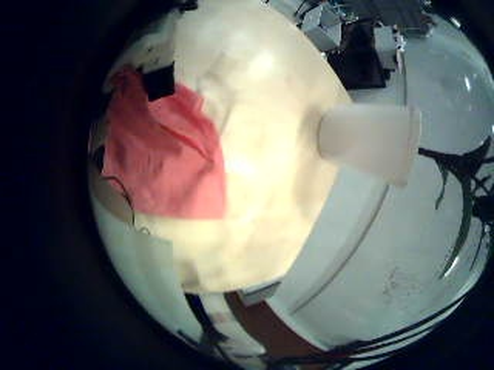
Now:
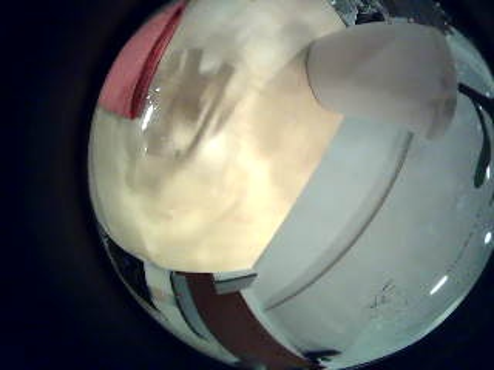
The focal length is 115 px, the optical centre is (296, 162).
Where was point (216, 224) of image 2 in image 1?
[270, 248]
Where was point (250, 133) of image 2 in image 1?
[291, 195]
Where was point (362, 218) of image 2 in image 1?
[364, 220]
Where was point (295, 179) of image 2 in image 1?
[314, 208]
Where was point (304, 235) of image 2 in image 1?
[319, 240]
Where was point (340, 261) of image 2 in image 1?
[352, 258]
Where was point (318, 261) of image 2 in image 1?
[334, 260]
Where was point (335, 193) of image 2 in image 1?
[340, 203]
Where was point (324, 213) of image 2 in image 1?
[333, 220]
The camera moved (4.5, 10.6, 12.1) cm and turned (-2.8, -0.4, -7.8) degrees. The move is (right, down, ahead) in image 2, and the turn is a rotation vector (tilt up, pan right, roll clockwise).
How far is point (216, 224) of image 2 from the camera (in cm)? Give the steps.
In image 1: (270, 248)
Lens distortion: too large to triangulate
Depth by eye ≈ 17.5 cm
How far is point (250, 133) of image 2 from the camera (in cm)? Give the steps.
In image 1: (291, 195)
Lens distortion: small
Without the rotation = (291, 195) rotated by (2.8, 0.4, 7.8) degrees = (288, 188)
Parallax in y = 188 − 133 = 55 px
Pixels from centre = 188 − 162 = 26 px
Depth = (focal length × move down − pixels from centre × move ahead) / parallax = (115 × 10.6 − 26 × 12.1) / 55 = (1219 − 314.6) / 55 = 904.4 / 55 = 16.4 cm
